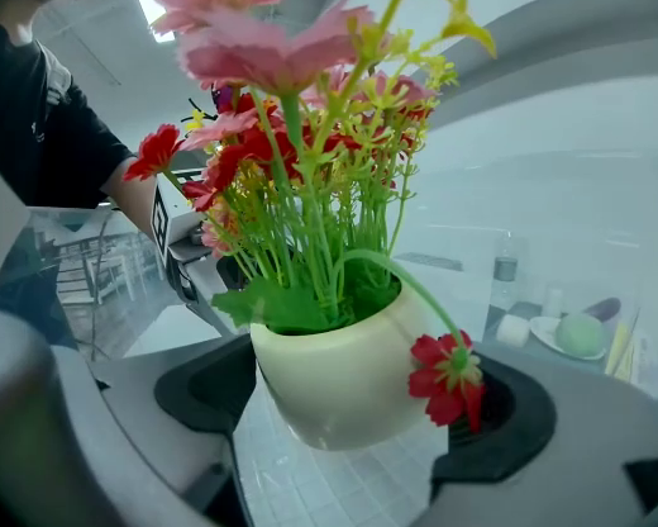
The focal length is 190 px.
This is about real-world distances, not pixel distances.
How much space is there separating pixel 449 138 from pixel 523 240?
0.443 metres

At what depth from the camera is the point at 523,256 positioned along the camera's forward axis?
0.364 meters

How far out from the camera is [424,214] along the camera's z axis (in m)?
0.734

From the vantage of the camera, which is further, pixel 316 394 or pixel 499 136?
pixel 499 136

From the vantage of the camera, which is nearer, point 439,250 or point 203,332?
point 203,332

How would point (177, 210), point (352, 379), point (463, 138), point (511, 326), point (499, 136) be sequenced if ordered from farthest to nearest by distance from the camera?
point (463, 138) → point (499, 136) → point (511, 326) → point (177, 210) → point (352, 379)

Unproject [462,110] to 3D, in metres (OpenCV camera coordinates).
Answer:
(0.456, -0.523, 0.448)

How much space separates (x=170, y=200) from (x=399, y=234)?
928mm

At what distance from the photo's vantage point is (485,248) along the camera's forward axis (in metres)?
0.485

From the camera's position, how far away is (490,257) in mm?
469

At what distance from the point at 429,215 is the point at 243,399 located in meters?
0.820

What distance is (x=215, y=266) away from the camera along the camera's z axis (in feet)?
0.486

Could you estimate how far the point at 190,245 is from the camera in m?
0.149

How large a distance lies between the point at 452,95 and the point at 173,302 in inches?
49.08

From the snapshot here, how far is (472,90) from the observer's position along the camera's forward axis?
1.256ft

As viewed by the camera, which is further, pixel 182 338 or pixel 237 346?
pixel 182 338

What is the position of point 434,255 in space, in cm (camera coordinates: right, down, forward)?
(42.8, -2.9, 70.7)

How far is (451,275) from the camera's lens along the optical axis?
1.899ft

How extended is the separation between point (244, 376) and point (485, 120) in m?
0.778

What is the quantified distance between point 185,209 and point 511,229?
68.2cm

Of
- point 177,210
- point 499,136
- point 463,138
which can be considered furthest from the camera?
point 463,138

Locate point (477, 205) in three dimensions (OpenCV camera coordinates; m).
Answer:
(0.477, -0.179, 0.494)

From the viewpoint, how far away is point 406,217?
84.5 centimetres
